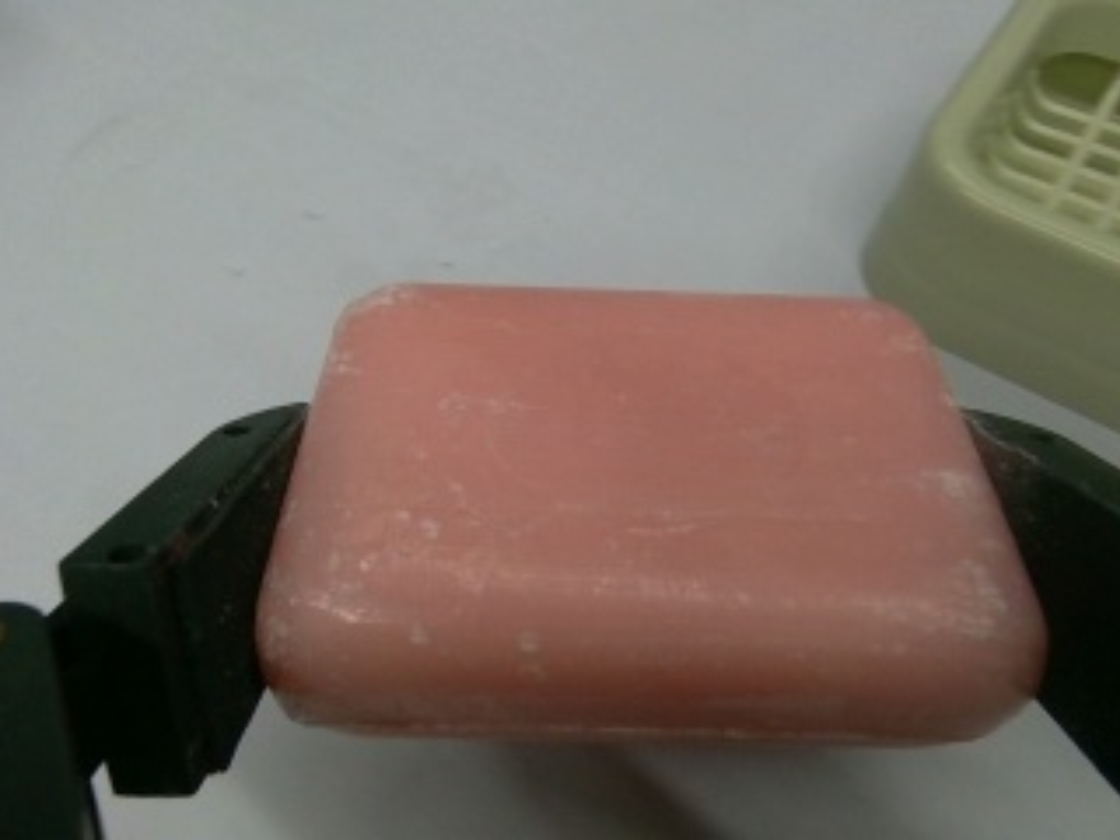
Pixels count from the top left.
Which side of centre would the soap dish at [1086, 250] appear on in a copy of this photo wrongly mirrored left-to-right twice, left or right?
right
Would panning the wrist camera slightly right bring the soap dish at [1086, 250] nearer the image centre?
yes
